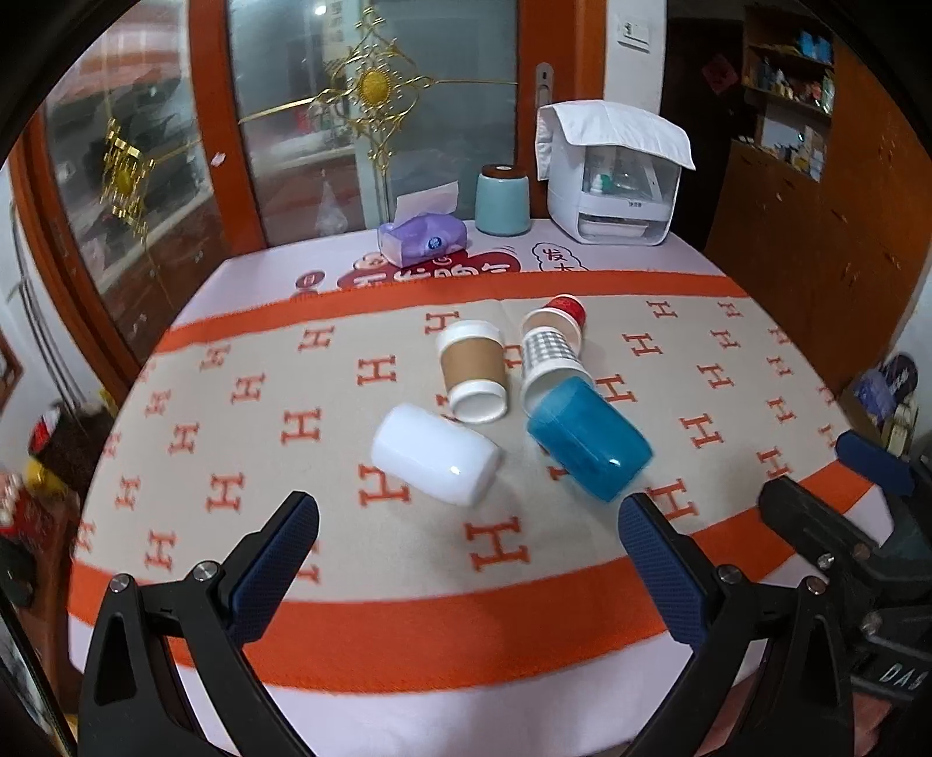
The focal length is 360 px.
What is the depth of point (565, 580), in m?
0.251
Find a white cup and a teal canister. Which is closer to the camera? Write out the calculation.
White cup: pixel (434, 460), depth ~ 27.5 cm
Teal canister: pixel (501, 198), depth ~ 60.8 cm
Compare the depths: 27.5 < 60.8
Closer: white cup
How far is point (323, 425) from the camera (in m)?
0.360
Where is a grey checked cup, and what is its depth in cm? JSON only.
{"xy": [551, 356], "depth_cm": 33.1}
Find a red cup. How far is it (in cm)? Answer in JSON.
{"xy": [565, 306], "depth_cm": 38.9}
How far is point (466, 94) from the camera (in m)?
0.552
